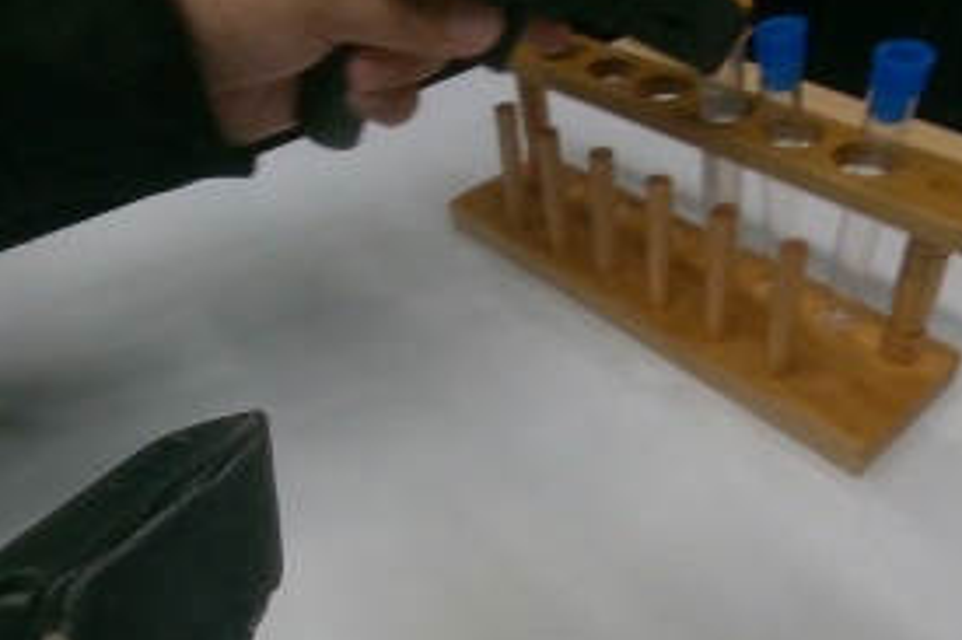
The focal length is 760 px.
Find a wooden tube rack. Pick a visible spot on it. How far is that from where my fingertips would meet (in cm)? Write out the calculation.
Where the fingertips would meet: pixel (628, 456), depth ≈ 11.2 cm
Wooden tube rack: pixel (722, 302), depth ≈ 28.4 cm
Ahead = object depth - fingertip depth = 28.4 - 11.2 = 17.2 cm
Right of the fingertips ≈ 4.9 cm
Down from the fingertips ≈ -4.5 cm
Total distance = √(ahead² + right² + down²) = √(17.2² + 4.9² + (-4.5)²) = 18.4 cm
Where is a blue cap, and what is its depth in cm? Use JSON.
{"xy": [900, 57], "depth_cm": 22.6}
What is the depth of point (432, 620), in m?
0.240
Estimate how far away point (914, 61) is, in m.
0.224
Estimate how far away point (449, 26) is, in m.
0.224
